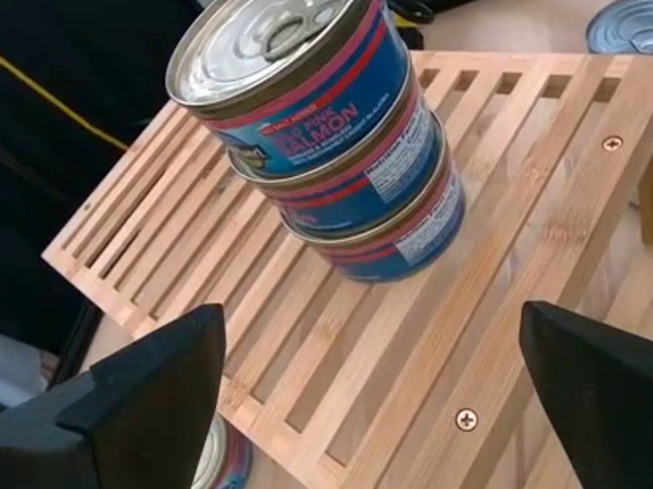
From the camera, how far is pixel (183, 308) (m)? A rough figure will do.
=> 0.32 meters from the camera.
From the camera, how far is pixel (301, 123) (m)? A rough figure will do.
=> 0.18 meters from the camera.
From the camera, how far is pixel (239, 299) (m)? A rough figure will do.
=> 0.31 meters from the camera.
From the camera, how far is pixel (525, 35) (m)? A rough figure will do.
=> 0.55 meters from the camera.
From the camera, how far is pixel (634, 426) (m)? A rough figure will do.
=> 0.07 meters from the camera.
